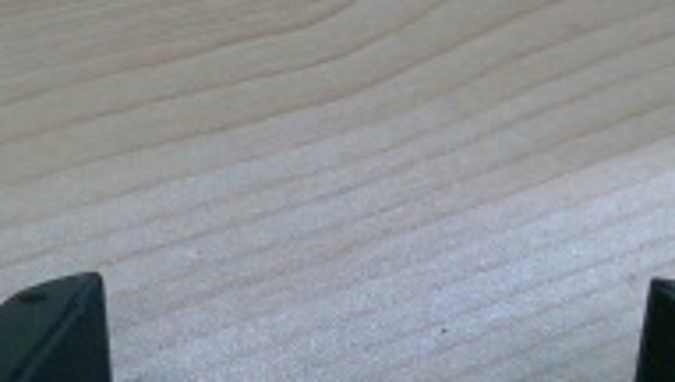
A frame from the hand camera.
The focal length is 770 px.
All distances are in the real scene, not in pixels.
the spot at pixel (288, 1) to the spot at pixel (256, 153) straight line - 3.7 centimeters
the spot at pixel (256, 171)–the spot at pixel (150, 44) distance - 3.5 centimeters
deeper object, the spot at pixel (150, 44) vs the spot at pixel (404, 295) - the spot at pixel (150, 44)
